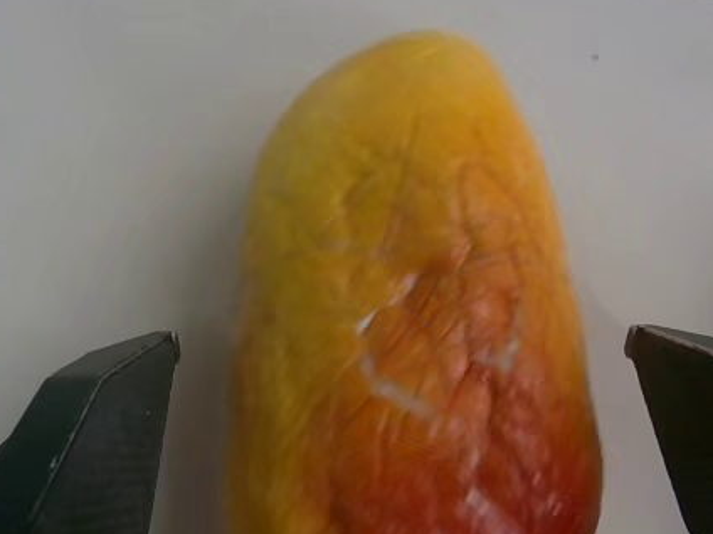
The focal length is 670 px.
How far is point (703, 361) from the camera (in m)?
0.08
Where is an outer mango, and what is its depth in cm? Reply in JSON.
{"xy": [416, 387], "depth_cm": 7.5}
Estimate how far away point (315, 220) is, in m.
0.09
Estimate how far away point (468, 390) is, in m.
0.08
